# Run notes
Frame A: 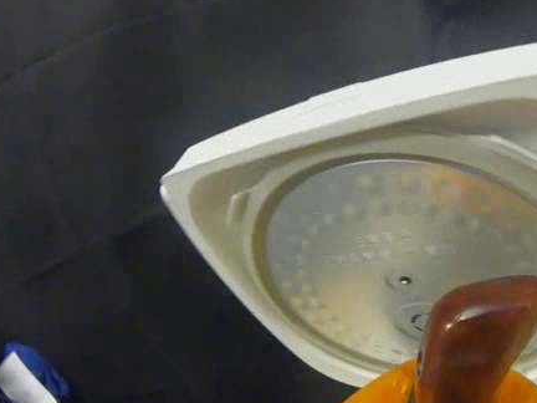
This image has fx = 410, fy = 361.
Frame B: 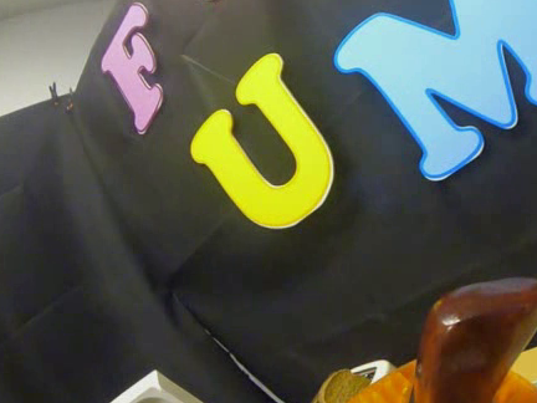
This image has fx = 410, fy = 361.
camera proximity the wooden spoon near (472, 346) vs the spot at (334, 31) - The wooden spoon near (472, 346)
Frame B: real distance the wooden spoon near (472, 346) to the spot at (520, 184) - 0.486m
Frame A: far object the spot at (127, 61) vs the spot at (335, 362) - The spot at (127, 61)
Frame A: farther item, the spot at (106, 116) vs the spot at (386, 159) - The spot at (106, 116)
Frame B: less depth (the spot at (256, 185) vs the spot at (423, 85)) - The spot at (423, 85)
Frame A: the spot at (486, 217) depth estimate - 0.141m
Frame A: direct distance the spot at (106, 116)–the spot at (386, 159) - 0.771m
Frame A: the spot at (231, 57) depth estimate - 0.775m
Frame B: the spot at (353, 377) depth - 0.527m
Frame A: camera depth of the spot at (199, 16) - 0.755m
